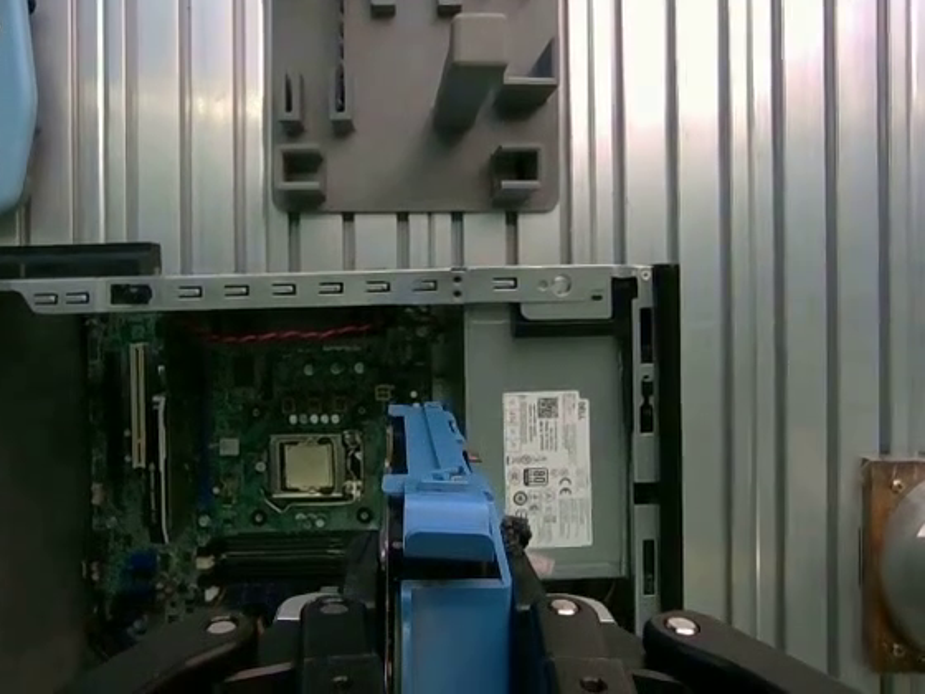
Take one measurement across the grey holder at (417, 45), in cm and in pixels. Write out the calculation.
Actual size ≈ 20.3 cm
Edges: (270, 60), (560, 55)
Apparent size = sqrt((560 - 270)^2 + (60 - 55)^2) = 290 px
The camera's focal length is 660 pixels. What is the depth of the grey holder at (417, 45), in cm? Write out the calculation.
Distance = focal length * actual size / apparent size = 660 * 20.3 / 290 = 46.2 cm
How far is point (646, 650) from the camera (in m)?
0.106
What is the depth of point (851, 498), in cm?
47.9
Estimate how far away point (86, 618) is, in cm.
44.8
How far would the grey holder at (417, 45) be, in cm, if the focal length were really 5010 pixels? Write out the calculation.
Distance = focal length * actual size / apparent size = 5010 * 20.3 / 290 = 350.7 cm
